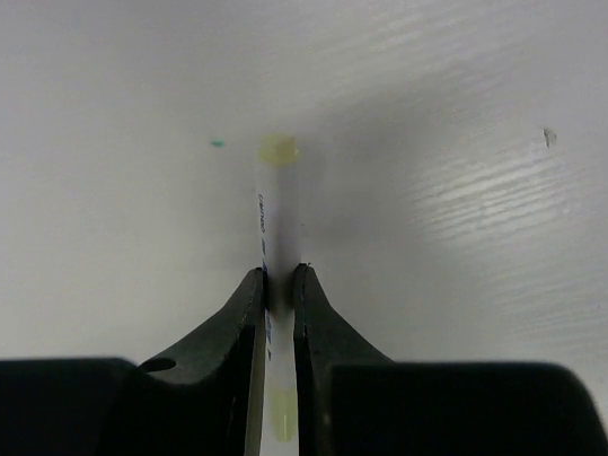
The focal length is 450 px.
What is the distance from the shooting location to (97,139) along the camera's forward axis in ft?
0.57

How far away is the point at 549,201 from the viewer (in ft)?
0.54

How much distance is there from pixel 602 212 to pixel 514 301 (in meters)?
0.05

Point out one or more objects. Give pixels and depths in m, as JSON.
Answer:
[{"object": "yellow-capped pen", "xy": [282, 211], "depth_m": 0.176}]

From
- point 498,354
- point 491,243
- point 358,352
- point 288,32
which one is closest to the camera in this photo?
point 358,352

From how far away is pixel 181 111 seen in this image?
0.548ft

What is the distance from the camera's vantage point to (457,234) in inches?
6.88

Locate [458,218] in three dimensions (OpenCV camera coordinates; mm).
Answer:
(60, -4, 172)

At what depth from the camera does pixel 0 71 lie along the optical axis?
0.17 m

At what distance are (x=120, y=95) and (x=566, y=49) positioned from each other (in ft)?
0.52

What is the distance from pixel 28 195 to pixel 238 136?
9.8cm

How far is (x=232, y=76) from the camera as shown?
160mm

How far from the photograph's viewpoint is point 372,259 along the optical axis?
0.600ft

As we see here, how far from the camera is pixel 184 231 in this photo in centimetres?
18.7

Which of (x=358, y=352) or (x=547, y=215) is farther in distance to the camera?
(x=547, y=215)

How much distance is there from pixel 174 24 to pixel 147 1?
0.01 m

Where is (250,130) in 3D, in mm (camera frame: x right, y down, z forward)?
(-20, -37, 167)

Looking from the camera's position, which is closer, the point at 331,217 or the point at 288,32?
the point at 288,32
